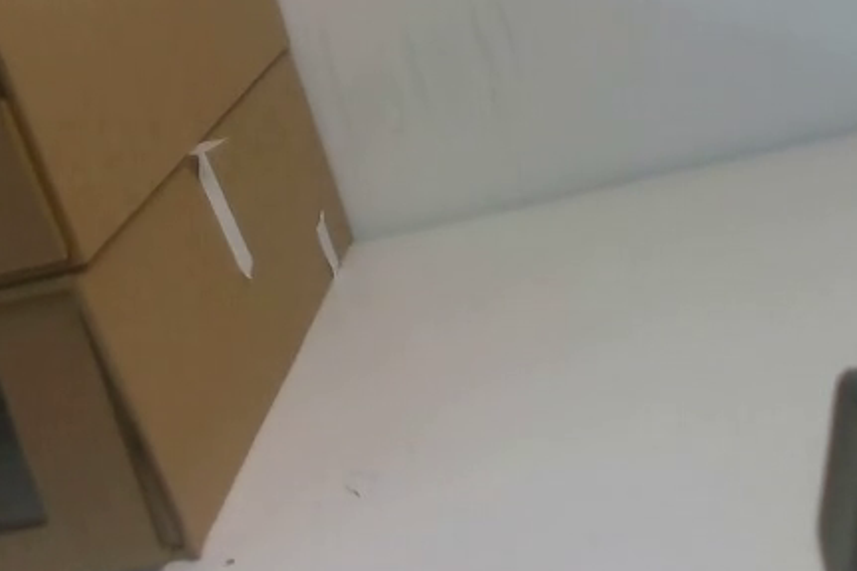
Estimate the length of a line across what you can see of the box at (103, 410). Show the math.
Actual size ≈ 14.3 cm
Endpoints: (27, 284), (192, 556)
Apparent size = sqrt((192 - 27)^2 + (556 - 284)^2) = 318 px
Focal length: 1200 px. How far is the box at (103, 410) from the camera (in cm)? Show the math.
Distance from the camera = focal length * actual size / apparent size = 1200 * 14.3 / 318 = 54.0 cm
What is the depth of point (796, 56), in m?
0.78
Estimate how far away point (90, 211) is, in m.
0.50
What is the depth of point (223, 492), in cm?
58.0
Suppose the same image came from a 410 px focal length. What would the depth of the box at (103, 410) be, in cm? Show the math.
Distance from the camera = focal length * actual size / apparent size = 410 * 14.3 / 318 = 18.4 cm
